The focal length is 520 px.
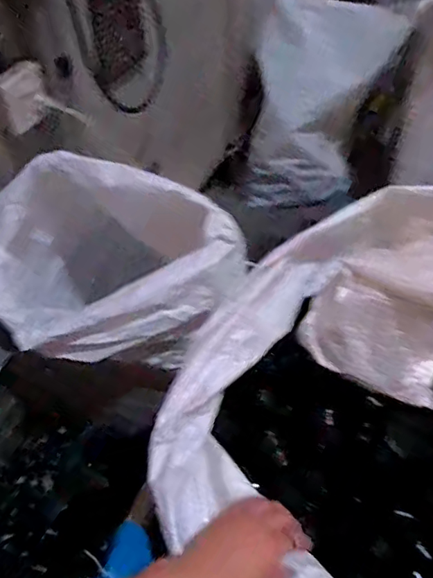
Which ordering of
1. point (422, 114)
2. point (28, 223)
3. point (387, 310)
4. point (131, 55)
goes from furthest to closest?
point (422, 114), point (131, 55), point (28, 223), point (387, 310)

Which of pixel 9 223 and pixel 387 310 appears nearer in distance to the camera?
pixel 387 310

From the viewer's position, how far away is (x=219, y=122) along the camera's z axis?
1.491m

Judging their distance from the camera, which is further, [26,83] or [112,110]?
[112,110]

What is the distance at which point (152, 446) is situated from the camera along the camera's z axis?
0.577 m

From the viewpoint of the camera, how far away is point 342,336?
624 mm

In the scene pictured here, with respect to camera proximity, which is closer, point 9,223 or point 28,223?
point 9,223

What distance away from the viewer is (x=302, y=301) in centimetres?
69.5

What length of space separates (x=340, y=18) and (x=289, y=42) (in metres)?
0.134

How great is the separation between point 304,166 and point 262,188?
14.2 centimetres

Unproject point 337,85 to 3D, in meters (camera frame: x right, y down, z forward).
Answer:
(0.330, -0.553, 1.443)

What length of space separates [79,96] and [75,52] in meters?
0.079

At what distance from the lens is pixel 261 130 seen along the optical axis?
149.9cm

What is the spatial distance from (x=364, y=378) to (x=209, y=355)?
0.618 ft

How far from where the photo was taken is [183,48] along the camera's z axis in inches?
53.99

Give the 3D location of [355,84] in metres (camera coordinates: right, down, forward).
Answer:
(0.383, -0.558, 1.451)

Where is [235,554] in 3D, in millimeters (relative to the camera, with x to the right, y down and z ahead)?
(19, 253, 484)

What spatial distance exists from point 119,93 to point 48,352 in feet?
1.714

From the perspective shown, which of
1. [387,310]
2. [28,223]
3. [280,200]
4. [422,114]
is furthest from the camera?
[280,200]

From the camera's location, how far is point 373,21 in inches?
52.94

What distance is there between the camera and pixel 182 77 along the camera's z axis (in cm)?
141.0

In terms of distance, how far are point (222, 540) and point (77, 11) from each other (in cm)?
79.3

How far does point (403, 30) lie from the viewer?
4.472 ft
